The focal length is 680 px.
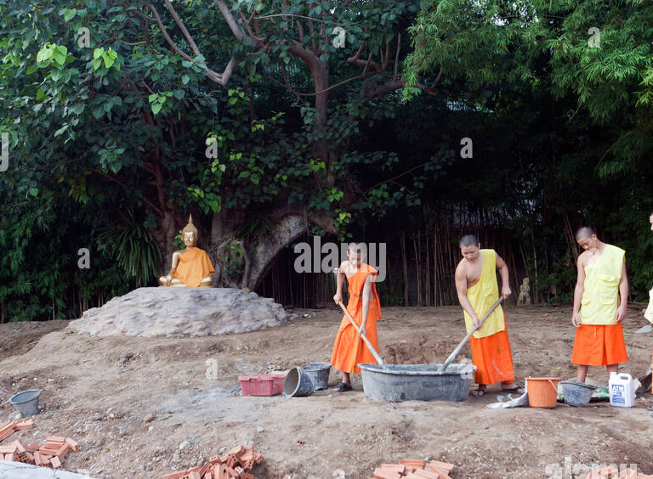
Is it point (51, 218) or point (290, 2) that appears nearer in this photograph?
point (290, 2)

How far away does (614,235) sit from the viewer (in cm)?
928

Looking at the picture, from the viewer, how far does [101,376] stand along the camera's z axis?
6213mm

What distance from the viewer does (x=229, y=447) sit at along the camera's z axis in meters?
4.12

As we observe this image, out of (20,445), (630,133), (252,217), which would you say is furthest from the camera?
(252,217)

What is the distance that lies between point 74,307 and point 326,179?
4.53m

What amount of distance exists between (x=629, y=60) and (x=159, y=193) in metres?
5.91

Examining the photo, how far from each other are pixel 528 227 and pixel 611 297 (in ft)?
16.2

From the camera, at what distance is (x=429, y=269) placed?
413 inches

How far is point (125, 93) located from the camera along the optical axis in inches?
320

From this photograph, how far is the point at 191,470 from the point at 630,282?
23.5ft

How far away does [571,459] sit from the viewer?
12.0ft

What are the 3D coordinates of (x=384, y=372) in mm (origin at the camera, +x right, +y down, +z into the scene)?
(407, 934, 4706)

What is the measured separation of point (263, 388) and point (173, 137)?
467 centimetres

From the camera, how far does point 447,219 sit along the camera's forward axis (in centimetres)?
1048

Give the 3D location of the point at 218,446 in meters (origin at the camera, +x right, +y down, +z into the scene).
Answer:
(-0.67, 1.29, 4.16)

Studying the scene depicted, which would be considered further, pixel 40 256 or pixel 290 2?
pixel 40 256

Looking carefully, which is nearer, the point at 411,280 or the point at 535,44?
the point at 535,44

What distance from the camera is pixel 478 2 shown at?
6.97 m

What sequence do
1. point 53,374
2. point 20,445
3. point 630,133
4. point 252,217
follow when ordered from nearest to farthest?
point 20,445, point 53,374, point 630,133, point 252,217

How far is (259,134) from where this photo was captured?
9263 millimetres

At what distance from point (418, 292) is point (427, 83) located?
10.1ft

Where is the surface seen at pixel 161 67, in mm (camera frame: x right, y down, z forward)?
(-1724, -1789, 7382)
